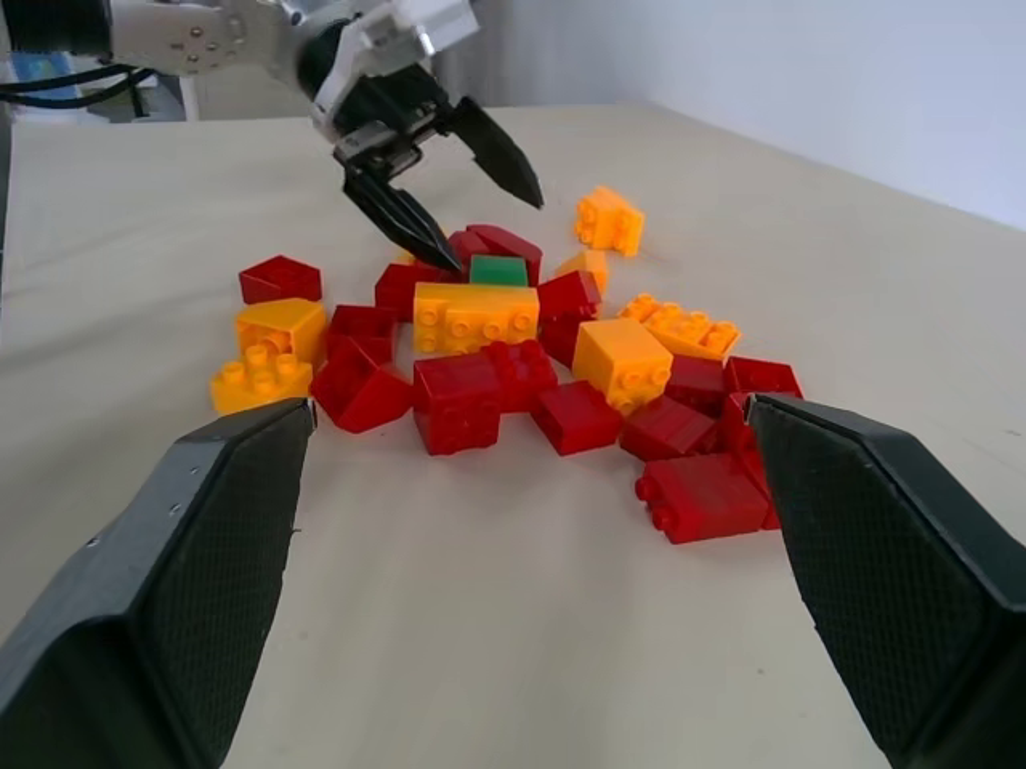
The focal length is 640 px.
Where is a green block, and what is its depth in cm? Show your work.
Position in the image: (499, 271)
Endpoints: (470, 269), (526, 271)
Span in the image = √((526 − 470)² + (271 − 269)²) = 56 px
Real span ≈ 3.1 cm
Depth = focal length × real span ÷ span in the image = 640 × 3.1 ÷ 56 = 35.4 cm
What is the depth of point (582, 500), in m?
0.252
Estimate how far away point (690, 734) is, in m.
0.177
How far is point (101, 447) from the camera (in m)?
0.253
